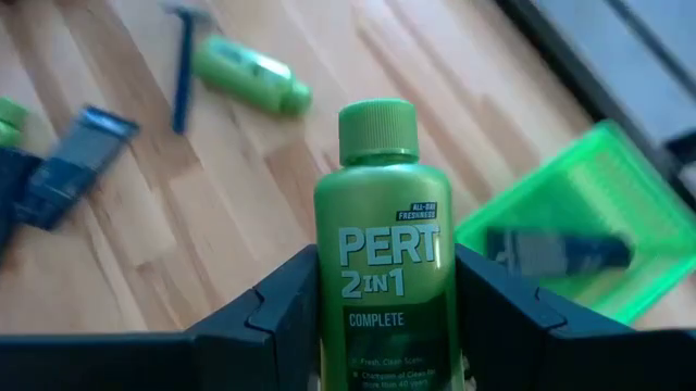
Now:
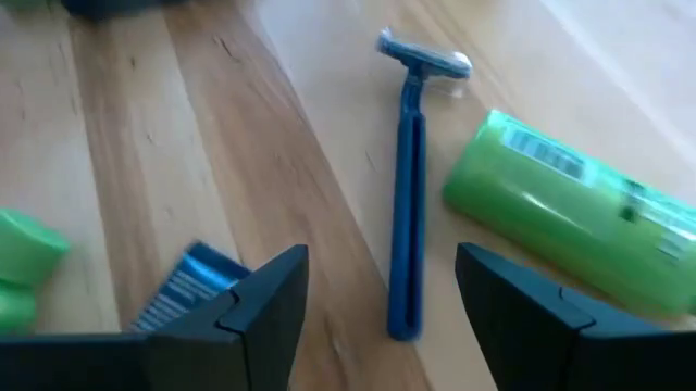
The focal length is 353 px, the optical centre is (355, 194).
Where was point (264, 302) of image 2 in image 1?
on the gripper
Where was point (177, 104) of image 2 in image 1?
[68, 43]
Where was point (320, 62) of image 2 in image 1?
[142, 16]
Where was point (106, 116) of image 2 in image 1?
[29, 52]
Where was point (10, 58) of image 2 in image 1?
out of view
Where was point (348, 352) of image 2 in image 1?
[159, 139]
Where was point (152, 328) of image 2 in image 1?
[73, 133]
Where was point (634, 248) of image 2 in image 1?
[254, 83]
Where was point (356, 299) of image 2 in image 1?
[162, 120]
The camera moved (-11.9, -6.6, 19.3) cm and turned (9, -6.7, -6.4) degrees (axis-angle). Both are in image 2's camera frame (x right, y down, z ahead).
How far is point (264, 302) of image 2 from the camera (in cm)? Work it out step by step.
Match in image 1: it moves with the camera, so can't triangulate
Depth by eye ≈ 6.7 cm
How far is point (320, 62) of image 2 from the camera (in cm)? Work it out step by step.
Match in image 1: (142, 16)
Lens distortion: small
Corrected for the turn = (142, 16) rotated by (-9, 6.7, 6.4) degrees = (222, 71)
Disparity in x = 222 - 320 = -98 px
Pixels from centre = 222 - 355 = -133 px
Depth = (focal length · move right - pixels from centre · move ahead) / disparity = (353 · (-11.9) - (-133) · 19.3) / (-98) = (-4200.7 - (-2566.9)) / (-98) = -1633.8 / (-98) = 16.7 cm
